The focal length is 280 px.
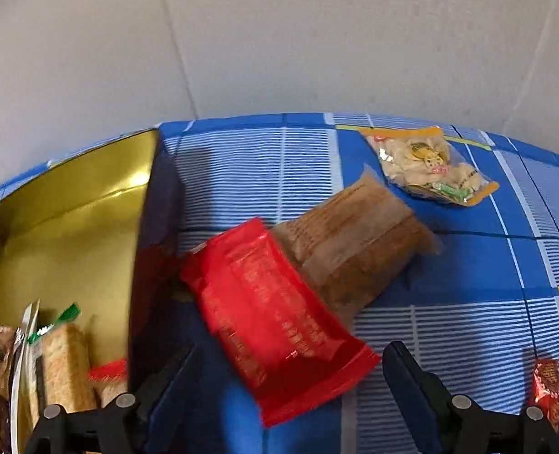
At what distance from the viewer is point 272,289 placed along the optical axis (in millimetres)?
132

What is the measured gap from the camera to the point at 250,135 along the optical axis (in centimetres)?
23.4

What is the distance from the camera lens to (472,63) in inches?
8.21

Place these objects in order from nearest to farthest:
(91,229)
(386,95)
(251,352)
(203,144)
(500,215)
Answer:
(251,352)
(500,215)
(91,229)
(203,144)
(386,95)

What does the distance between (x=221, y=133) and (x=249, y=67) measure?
8.2 centimetres

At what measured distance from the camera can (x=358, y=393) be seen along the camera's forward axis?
11.7 cm

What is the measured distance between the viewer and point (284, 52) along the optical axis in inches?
9.30

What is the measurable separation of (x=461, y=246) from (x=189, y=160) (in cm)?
21.9

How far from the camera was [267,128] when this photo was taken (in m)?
0.24

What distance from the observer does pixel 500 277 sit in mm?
143

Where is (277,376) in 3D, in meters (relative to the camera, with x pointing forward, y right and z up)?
(0.114, -0.001, -0.068)

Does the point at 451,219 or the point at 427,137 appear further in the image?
the point at 427,137

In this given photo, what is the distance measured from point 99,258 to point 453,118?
386 mm

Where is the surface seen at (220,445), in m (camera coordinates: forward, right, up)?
(0.106, -0.032, -0.107)

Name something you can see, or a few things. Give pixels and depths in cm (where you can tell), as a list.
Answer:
- brown wrapped cake [354, 241]: 14.4 cm
- large red snack packet [277, 314]: 12.6 cm
- gold-lined tin box [45, 246]

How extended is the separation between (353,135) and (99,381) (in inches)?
9.89

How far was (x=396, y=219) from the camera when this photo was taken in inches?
5.70

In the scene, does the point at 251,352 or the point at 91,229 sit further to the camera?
the point at 91,229
